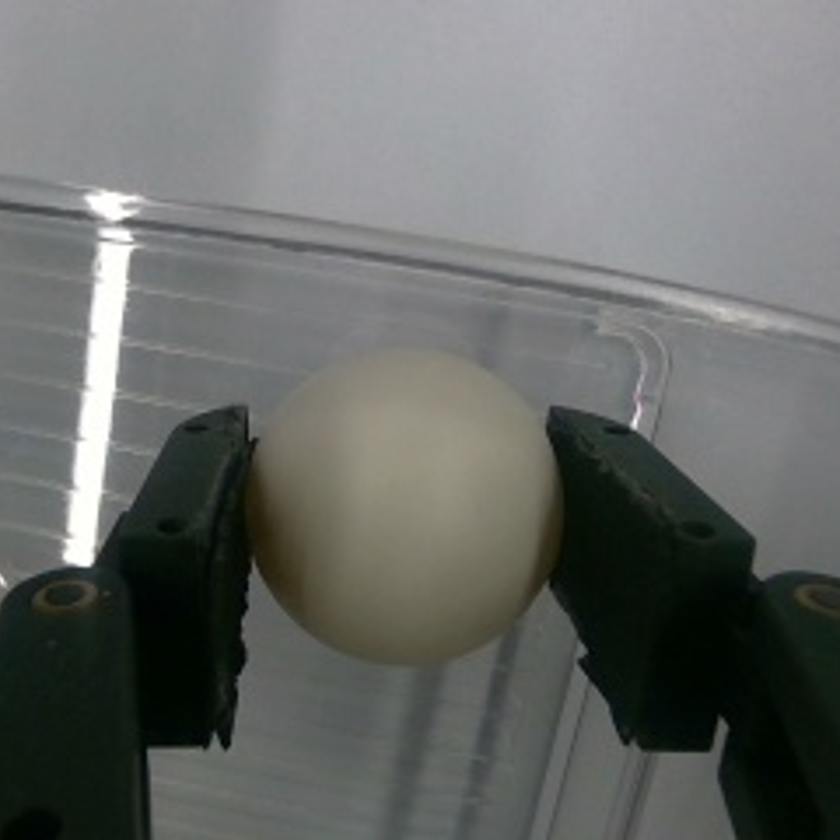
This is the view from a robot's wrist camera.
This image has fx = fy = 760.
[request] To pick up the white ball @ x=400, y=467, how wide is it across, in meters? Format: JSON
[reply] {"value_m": 0.034}
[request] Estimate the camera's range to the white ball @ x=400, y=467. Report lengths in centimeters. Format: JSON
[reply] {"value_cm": 7.6}
